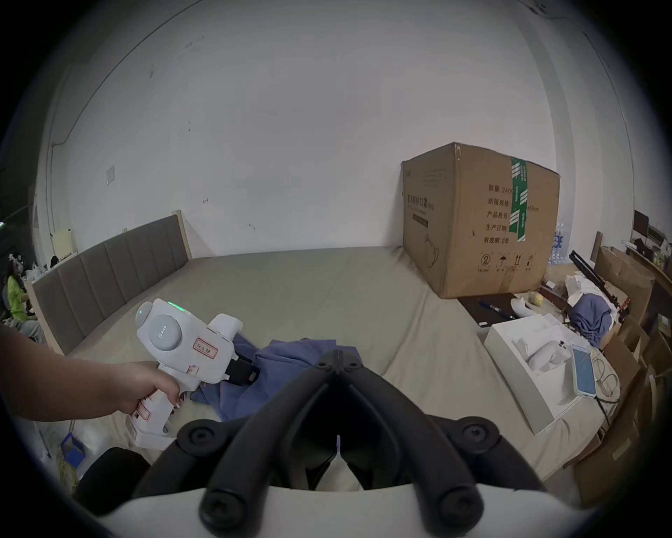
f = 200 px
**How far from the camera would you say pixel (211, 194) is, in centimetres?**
Roughly 109.0cm.

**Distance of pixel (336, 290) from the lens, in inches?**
I'd say 27.6in.

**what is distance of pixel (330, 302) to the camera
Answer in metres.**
Looks like 0.634m.

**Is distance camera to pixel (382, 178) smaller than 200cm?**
Yes.

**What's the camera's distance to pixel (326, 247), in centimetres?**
Its depth is about 120.0cm.

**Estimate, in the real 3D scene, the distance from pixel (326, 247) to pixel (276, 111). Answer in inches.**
roughly 34.9in

